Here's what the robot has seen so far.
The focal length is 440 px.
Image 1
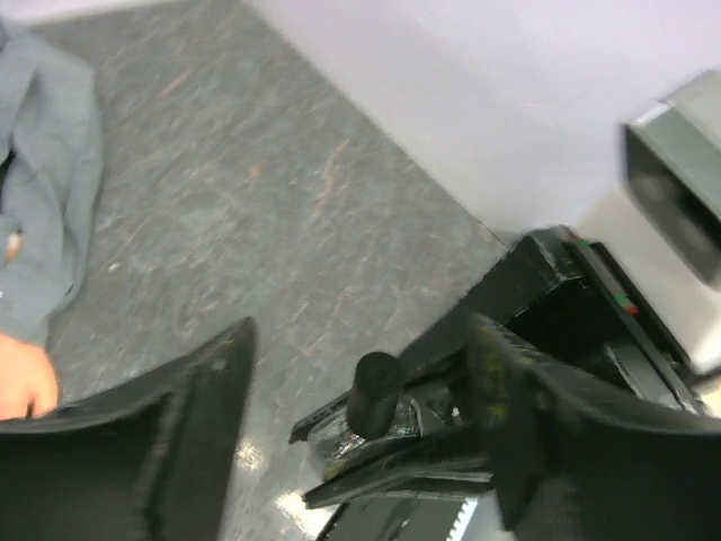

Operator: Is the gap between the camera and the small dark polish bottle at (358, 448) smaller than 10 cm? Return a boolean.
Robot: false
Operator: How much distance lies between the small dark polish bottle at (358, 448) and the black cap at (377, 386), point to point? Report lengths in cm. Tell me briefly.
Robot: Looks like 4.0 cm.
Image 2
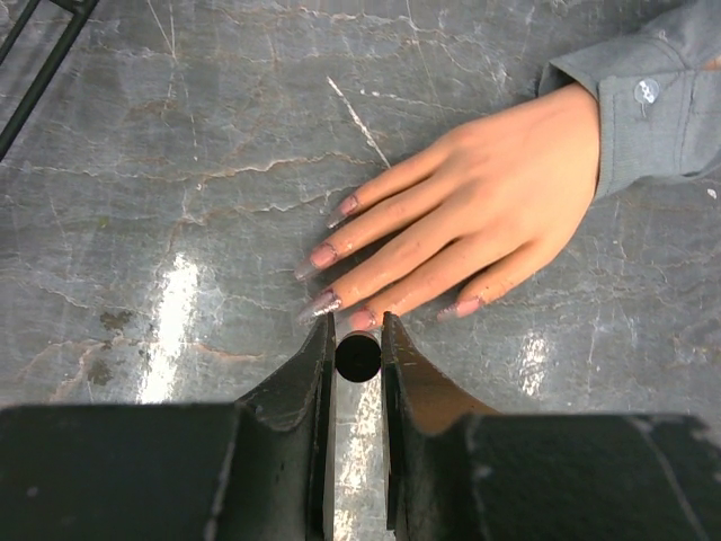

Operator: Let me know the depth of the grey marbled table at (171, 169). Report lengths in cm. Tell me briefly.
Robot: Somewhere near 21.4 cm.
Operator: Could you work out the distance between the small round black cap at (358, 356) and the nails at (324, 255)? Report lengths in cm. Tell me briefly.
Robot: roughly 7.7 cm
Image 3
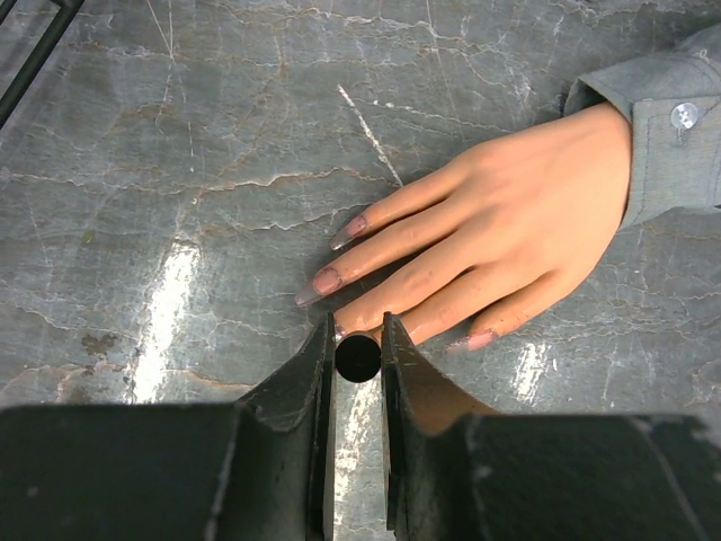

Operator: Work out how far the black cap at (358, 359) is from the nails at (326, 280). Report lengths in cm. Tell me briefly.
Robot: Straight line: 5.7 cm.
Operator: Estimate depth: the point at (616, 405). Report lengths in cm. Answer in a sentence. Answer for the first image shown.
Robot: It's about 7.8 cm away.
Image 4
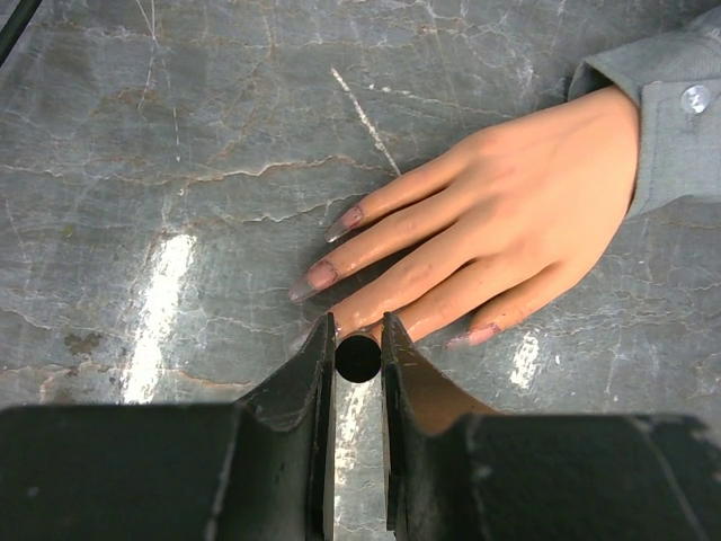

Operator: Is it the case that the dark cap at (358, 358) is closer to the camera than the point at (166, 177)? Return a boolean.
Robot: true
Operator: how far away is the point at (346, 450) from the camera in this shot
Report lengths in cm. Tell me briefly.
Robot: Depth: 20.9 cm.
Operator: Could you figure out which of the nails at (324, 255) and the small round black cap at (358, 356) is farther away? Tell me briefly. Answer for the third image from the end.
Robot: The nails, I'd say.
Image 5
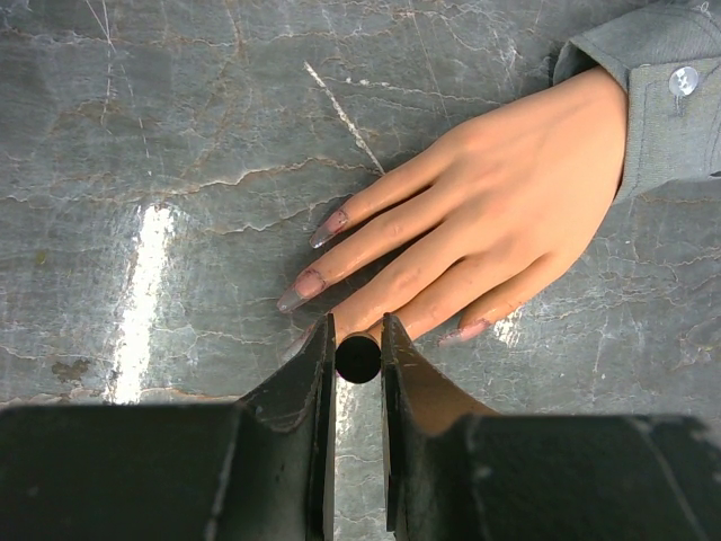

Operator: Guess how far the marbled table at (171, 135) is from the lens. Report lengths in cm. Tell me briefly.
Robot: About 17.8 cm.
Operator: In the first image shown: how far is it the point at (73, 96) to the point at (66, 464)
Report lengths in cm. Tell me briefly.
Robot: Looks like 56.8 cm.
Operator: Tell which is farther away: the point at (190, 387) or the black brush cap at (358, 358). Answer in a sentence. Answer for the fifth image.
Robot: The point at (190, 387), it's more distant.
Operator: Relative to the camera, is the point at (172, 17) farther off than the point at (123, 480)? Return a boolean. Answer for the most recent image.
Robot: true
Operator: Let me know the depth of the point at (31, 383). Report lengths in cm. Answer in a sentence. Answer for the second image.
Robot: The point at (31, 383) sits about 20.0 cm away.
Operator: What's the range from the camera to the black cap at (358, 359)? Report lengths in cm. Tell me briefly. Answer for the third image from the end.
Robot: About 15.2 cm from the camera.
